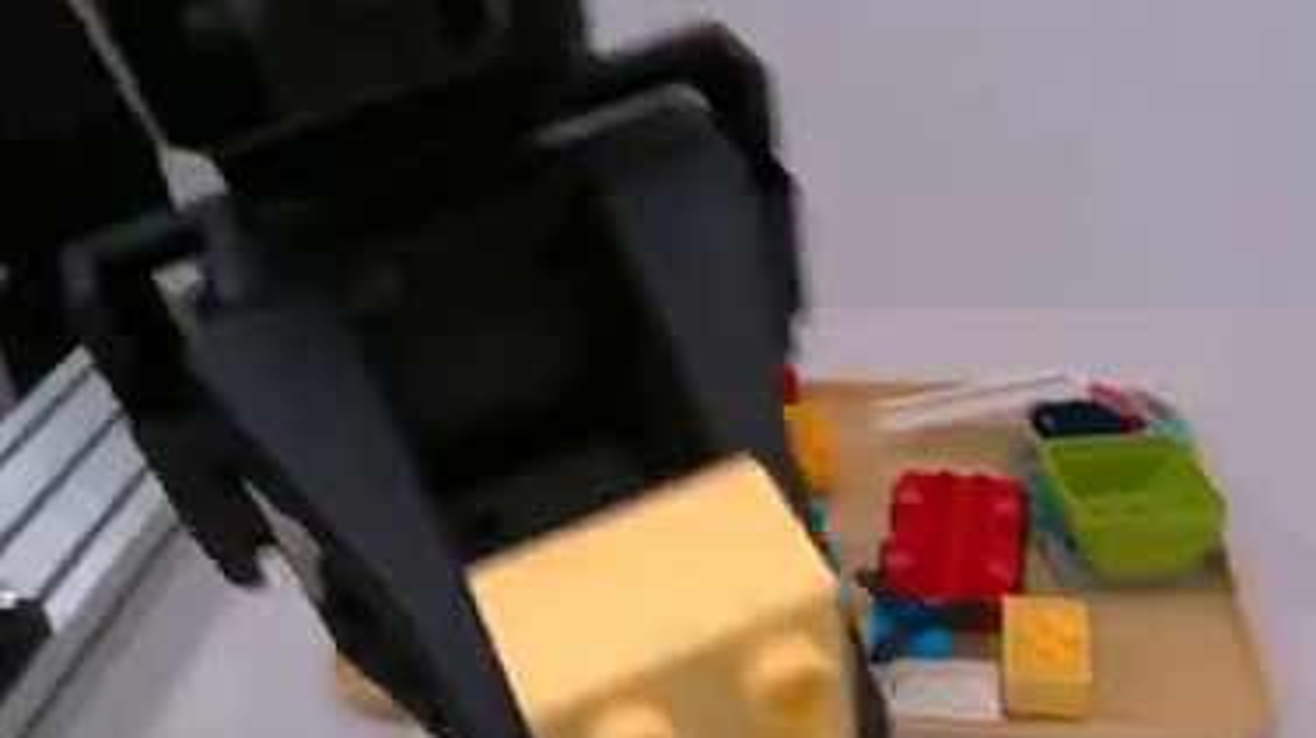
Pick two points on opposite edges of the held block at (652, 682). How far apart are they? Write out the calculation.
Actual span: about 3.1 cm
Edges: (533, 734), (842, 602)
Span in pixels = sqrt((842 - 533)^2 + (734 - 602)^2) = 336 px
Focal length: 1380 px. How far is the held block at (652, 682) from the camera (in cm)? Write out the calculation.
Distance = focal length * actual span / span in pixels = 1380 * 3.1 / 336 = 12.7 cm
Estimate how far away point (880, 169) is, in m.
0.833
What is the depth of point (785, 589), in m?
0.128
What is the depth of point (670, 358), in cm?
16.9
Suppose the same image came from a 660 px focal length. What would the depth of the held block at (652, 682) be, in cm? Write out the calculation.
Distance = focal length * actual span / span in pixels = 660 * 3.1 / 336 = 6.1 cm
